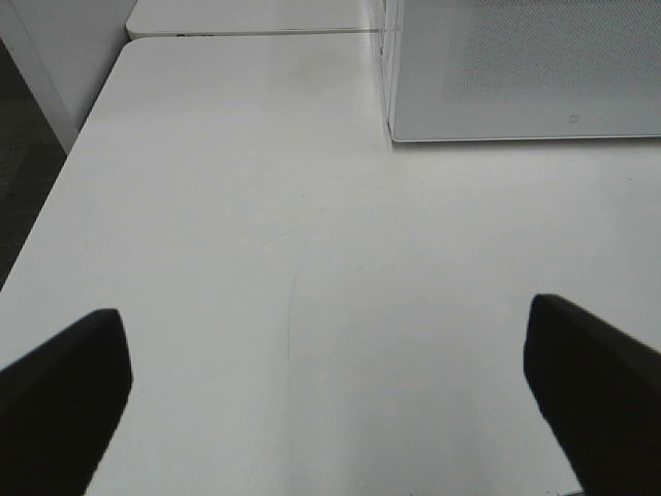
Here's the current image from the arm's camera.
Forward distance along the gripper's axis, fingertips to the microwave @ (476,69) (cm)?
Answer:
38.6
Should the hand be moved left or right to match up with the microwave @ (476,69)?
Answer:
right
